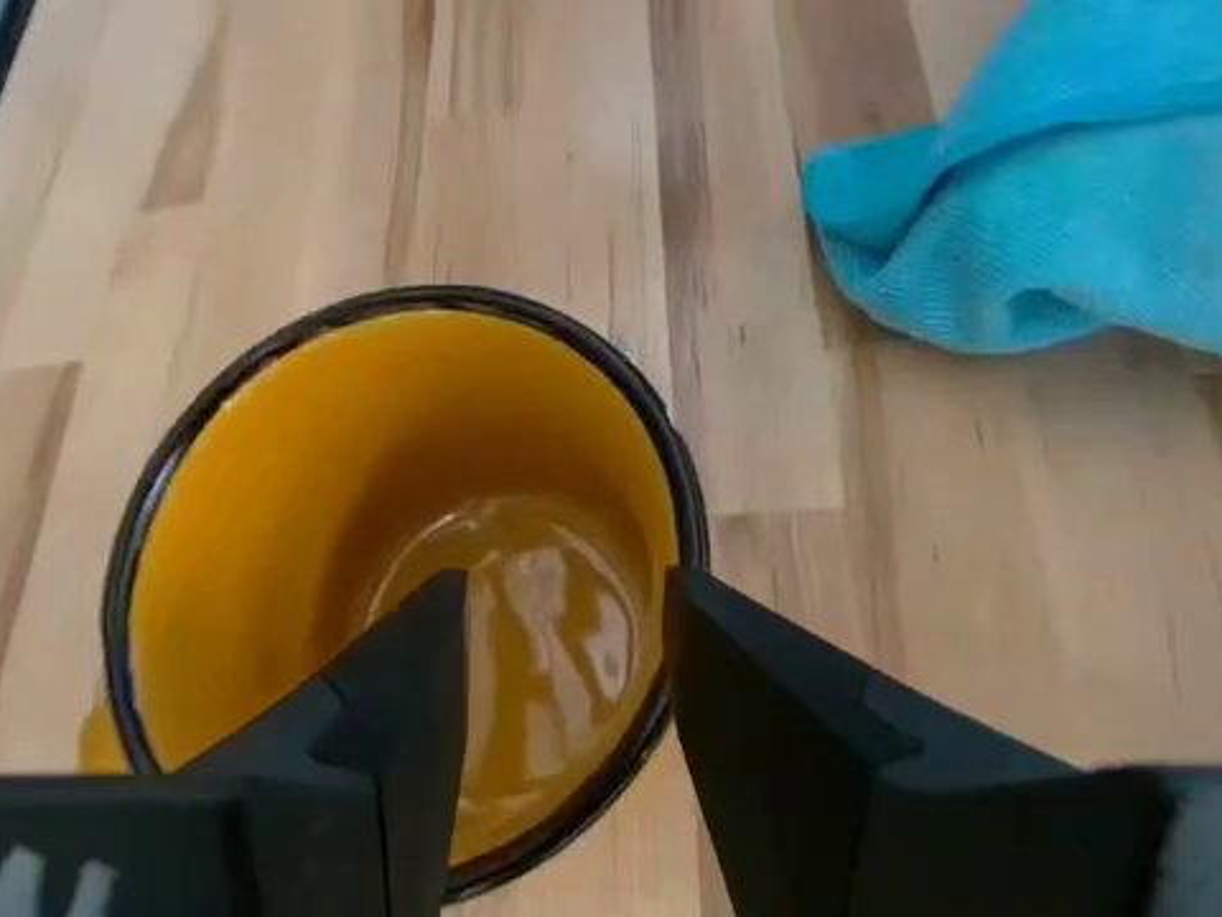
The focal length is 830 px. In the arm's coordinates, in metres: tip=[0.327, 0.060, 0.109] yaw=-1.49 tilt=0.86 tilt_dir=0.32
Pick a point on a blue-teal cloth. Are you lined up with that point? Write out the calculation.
Blue-teal cloth: at (1067, 215)
Spot straight below the gripper: (665, 743)
Gap right in the picture ~ 0.108 m
Gap up in the picture ~ 0.104 m
Picture right, in the arm's axes = (cos(yaw), sin(yaw)) = (cos(-1.49), sin(-1.49)) = (0.081, -0.997)
Picture up, in the arm's axes = (-sin(yaw), cos(yaw)) = (0.997, 0.081)
Move = gap right * picture right + gap up * picture up = 0.108 * (0.081, -0.997) + 0.104 * (0.997, 0.081) = (0.112, -0.099) m
Target = tip + move = (0.327, 0.060) + (0.112, -0.099) = (0.439, -0.039) m
Length of the move = sqrt(0.112**2 + (-0.099)**2) = 0.149 m
Lined up (within 0.02 m)? 0.149 >= 0.02, so no
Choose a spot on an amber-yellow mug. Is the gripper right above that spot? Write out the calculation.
Amber-yellow mug: at (434, 434)
Spot straight below the gripper: (665, 743)
Gap right in the picture ~ -0.039 m
Gap up in the picture ~ 0.057 m
Picture right, in the arm's axes = (cos(yaw), sin(yaw)) = (cos(-1.49), sin(-1.49)) = (0.081, -0.997)
Picture up, in the arm's axes = (-sin(yaw), cos(yaw)) = (0.997, 0.081)
Move = gap right * picture right + gap up * picture up = -0.039 * (0.081, -0.997) + 0.057 * (0.997, 0.081) = (0.054, 0.044) m
Target = tip + move = (0.327, 0.060) + (0.054, 0.044) = (0.381, 0.104) m
Length of the move = sqrt(0.054**2 + 0.044**2) = 0.070 m
Lined up (within 0.02 m)? 0.070 >= 0.02, so no
